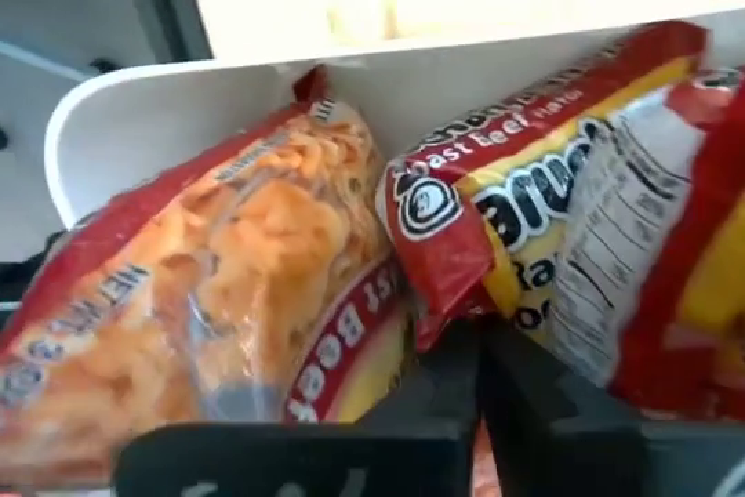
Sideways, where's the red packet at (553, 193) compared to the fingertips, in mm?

13 mm right

